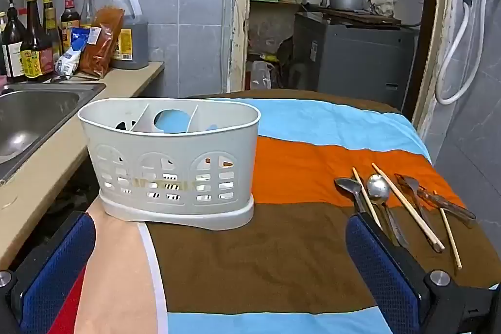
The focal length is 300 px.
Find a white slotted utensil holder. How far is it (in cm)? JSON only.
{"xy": [170, 160], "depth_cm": 27.8}
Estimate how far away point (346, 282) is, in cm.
24.7
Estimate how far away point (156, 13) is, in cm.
85.1
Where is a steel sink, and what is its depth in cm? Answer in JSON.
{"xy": [8, 125], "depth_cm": 69.2}
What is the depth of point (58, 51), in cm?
81.3
